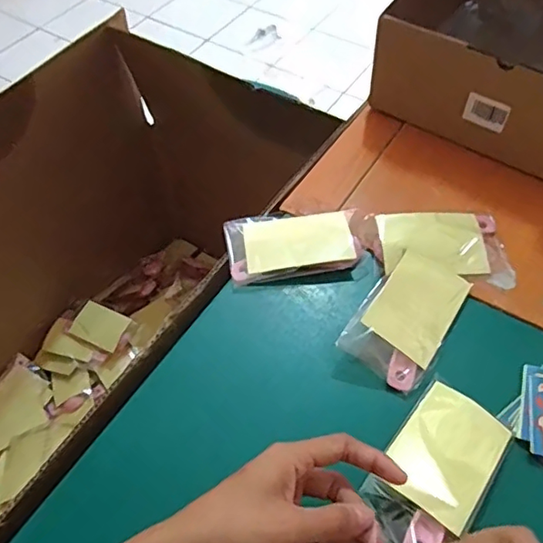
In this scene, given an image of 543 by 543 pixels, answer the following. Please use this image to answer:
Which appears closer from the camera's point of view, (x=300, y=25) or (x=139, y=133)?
(x=139, y=133)

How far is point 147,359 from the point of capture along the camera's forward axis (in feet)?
1.409

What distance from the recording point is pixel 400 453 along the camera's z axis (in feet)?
1.156

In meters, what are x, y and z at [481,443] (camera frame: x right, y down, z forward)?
(0.141, 0.116, 0.367)

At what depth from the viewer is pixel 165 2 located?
2.247 m

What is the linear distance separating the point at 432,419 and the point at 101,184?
0.701 metres

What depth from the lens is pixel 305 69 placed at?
1.950 m

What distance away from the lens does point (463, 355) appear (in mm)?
420

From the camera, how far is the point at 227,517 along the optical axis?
277 mm

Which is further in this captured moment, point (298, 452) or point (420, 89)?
point (420, 89)

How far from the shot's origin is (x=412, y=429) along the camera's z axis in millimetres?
367

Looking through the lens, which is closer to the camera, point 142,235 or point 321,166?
point 321,166

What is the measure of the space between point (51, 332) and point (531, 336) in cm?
73.4

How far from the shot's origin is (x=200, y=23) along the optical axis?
2123 millimetres

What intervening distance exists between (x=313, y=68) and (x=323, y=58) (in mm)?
71

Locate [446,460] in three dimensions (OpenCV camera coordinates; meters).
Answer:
(0.113, 0.122, 0.352)

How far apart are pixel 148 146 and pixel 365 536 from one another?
759 millimetres

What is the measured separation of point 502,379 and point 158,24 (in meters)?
2.026

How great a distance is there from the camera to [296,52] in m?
2.035

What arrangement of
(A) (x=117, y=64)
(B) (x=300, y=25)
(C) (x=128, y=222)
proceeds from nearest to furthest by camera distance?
(A) (x=117, y=64), (C) (x=128, y=222), (B) (x=300, y=25)

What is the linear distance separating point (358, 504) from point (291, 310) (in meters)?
0.174

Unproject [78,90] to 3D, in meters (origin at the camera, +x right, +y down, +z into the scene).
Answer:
(-0.263, -0.246, 0.741)

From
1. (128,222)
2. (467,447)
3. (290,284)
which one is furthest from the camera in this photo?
(128,222)
